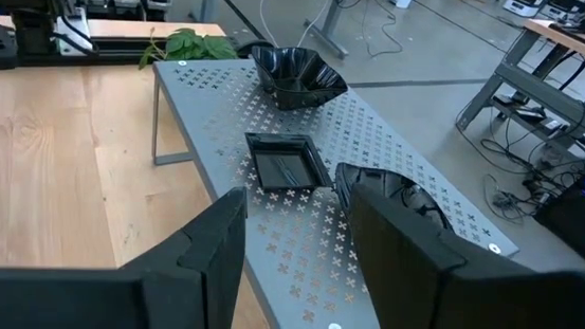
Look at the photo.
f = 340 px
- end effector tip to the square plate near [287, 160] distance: 189 mm.
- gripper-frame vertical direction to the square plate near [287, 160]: Down.
